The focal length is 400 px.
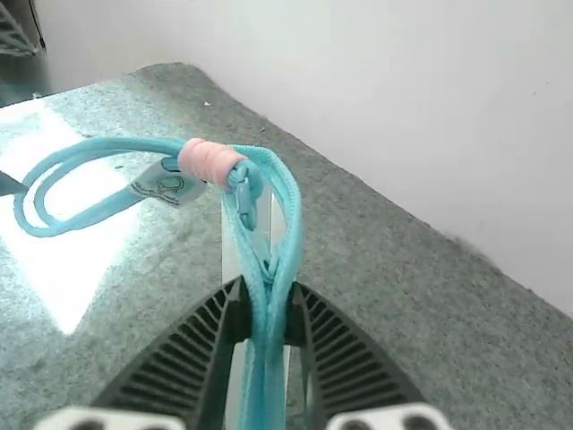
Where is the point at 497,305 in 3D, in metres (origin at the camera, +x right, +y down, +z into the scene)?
(0.186, 0.081, 0.371)

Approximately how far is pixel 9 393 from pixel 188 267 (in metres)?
0.147

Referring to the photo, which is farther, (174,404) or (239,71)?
(239,71)

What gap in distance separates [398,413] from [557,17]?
342mm

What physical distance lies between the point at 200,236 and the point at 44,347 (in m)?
0.145

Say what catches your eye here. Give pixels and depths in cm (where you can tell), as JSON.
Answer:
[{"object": "turquoise pouch", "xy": [269, 269], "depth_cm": 13.9}, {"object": "white wall", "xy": [403, 90], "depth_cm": 42.0}, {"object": "pink band", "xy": [210, 162]}, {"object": "small tag", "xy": [166, 185]}]

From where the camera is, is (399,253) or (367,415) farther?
(399,253)

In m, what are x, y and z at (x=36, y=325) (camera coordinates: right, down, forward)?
(-0.191, 0.081, 0.299)

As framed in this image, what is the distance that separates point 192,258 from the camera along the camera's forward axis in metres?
0.352

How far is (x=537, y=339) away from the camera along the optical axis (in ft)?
1.159

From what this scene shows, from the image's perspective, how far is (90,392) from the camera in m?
0.279

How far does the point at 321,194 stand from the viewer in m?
0.435

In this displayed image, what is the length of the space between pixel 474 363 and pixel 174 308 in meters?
0.247

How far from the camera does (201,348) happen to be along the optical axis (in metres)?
0.096

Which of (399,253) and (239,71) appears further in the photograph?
(239,71)

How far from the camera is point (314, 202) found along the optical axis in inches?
16.77

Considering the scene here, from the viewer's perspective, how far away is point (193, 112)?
51.6 centimetres

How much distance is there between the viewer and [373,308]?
1.155 feet
